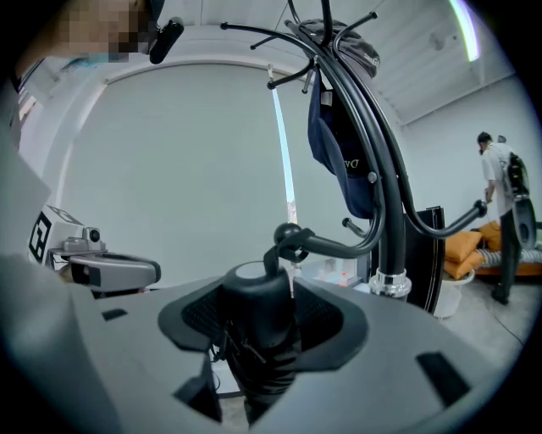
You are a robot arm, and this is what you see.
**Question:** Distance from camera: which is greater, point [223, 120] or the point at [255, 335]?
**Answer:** Point [223, 120].

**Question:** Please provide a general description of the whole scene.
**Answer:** A wide-angle view shows a bright room with pale walls, where a dark coat stand with curved hooks holds a cap and a dark blue item. Parts of the grey and black gripper fill the foreground, and a white and grey device is on the left. On the right, a person with a backpack stands near orange cushions, and part of another person's pixelated face appears at the upper left.

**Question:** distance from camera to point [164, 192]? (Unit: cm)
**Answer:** 57.1 cm.

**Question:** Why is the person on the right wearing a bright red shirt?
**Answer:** The shirt worn by the person on the right is white, not red.

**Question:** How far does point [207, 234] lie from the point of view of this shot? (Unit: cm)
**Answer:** 62.9 cm.

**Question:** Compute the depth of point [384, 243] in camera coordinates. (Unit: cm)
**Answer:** 11.1 cm.

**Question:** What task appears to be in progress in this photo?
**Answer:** The gripper appears to be handling items at the coat stand, possibly hanging them up or taking them down.

